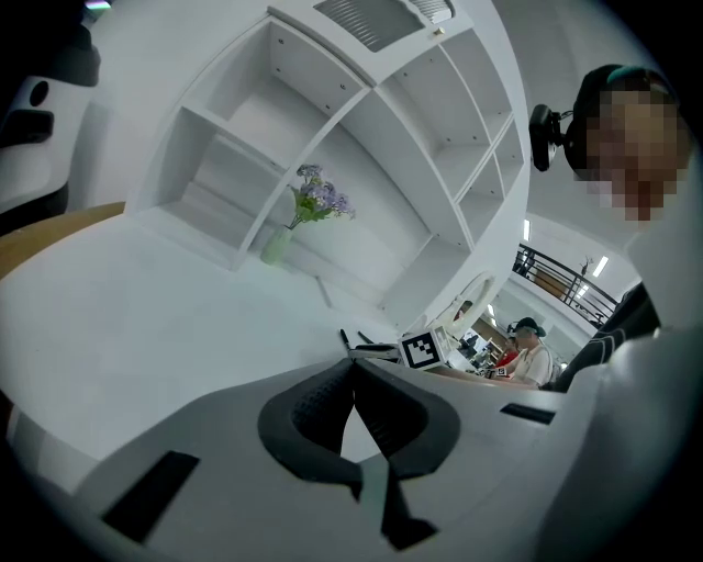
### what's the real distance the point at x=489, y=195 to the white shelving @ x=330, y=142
0.794 meters

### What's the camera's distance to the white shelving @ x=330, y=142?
0.460 meters

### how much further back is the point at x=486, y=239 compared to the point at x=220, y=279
0.821 meters

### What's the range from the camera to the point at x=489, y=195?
0.646 meters

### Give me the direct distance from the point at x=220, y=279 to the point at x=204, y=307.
0.095 meters

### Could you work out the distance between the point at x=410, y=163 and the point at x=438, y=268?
0.506 meters

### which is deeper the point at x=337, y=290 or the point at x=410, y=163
The point at x=337, y=290

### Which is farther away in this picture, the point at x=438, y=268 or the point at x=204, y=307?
The point at x=438, y=268

